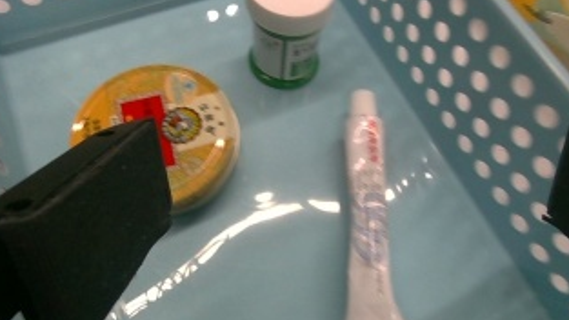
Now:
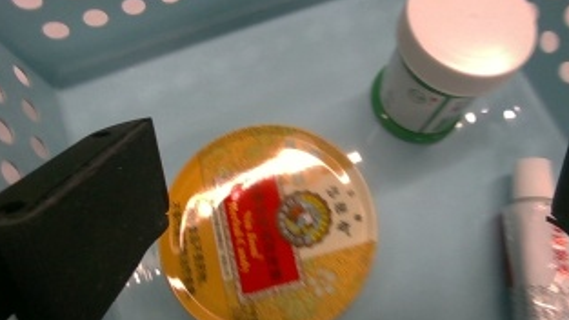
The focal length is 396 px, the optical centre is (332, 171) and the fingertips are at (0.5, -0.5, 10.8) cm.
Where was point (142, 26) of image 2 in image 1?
[69, 9]
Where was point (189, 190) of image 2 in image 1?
[97, 107]
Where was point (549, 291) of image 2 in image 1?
[362, 172]
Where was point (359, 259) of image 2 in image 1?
[220, 150]
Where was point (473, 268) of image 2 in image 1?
[321, 168]
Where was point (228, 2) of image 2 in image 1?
out of view
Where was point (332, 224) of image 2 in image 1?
[201, 128]
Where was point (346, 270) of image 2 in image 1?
[210, 157]
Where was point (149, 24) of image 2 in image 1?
[75, 8]
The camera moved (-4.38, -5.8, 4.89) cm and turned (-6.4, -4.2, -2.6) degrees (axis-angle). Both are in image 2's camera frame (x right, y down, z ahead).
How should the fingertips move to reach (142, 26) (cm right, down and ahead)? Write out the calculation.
Same point in image 1: (69, 9)
Lens distortion: small
With the camera's turn undone = (69, 9) rotated by (6.4, 4.2, 2.6) degrees = (105, -48)
Disparity in y = -48 - 26 = -74 px
Pixels from centre = -48 - 171 = -219 px
Depth = (focal length * move down - pixels from centre * move ahead) / disparity = (396 * (-5.8) - (-219) * 4.89) / (-74) = (-2296.8 - (-1070.91)) / (-74) = -1225.89 / (-74) = 16.6 cm
Right of the camera = (x - centre x) * depth / focal length = (142 - 332) * 16.6 / 396 = -8.0 cm
Down from the camera = (y - centre y) * depth / focal length = (26 - 171) * 16.6 / 396 = -6.1 cm
From the fingertips = (right, down, depth) - fingertips = (-8.0, -6.1, 16.6) - (0.5, -0.5, 10.8) = (-8.5, -5.6, 5.8) cm
Would closing now pinch that exact spot? no
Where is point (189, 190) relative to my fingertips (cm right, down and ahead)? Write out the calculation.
Same point in image 1: (97, 107)
Lens distortion: small
With the camera's turn undone = (97, 107) rotated by (6.4, 4.2, 2.6) degrees = (133, 54)
Disparity in y = 54 - 190 = -136 px
Pixels from centre = 54 - 171 = -117 px
Depth = (focal length * move down - pixels from centre * move ahead) / disparity = (396 * (-5.8) - (-117) * 4.89) / (-136) = (-2296.8 - (-572.13)) / (-136) = -1724.67 / (-136) = 12.7 cm
Right of the camera = (x - centre x) * depth / focal length = (189 - 332) * 12.7 / 396 = -4.6 cm
Down from the camera = (y - centre y) * depth / focal length = (190 - 171) * 12.7 / 396 = 0.6 cm
From the fingertips = (right, down, depth) - fingertips = (-4.6, 0.6, 12.7) - (0.5, -0.5, 10.8) = (-5.1, 1.1, 1.9) cm
Would closing now pinch that exact spot? no
